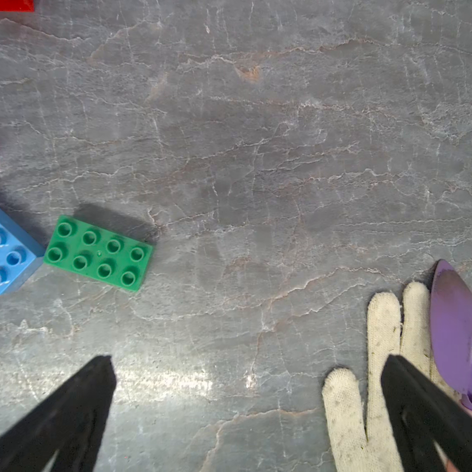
- If a laser pointer's dot moved from the white glove to the green brick at [86, 249] on a screen displaying this picture, would it travel right or left?
= left
- If the camera were centred on the green brick at [86, 249] and should pan to centre the white glove, which pan direction would be an error, right or left?
= left
- If this photo were flipped upside down, would the white glove appear below the green brick at [86, 249]?
= no
- In a Cartesian frame with y pointing up over the image, would subtracting the y of the green brick at [86, 249] from the y of the white glove give a positive or negative number?
= negative
